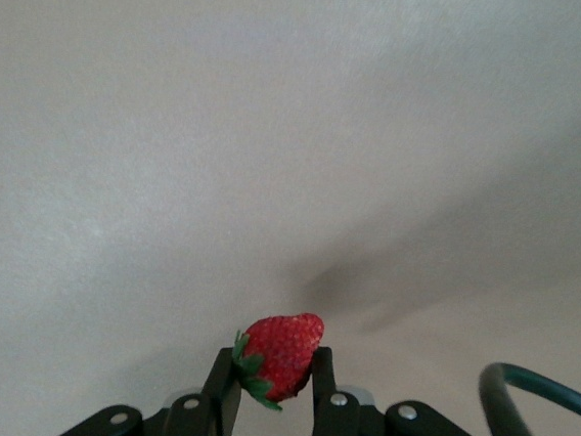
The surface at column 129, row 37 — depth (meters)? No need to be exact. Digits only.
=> 0.18
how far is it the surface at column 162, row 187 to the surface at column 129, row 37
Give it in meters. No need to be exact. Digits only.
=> 0.07
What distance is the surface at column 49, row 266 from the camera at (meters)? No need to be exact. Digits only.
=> 0.20
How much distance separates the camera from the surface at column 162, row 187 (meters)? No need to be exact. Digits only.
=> 0.19
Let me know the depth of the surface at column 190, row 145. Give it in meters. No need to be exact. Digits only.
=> 0.19
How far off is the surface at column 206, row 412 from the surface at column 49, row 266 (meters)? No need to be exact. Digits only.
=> 0.14
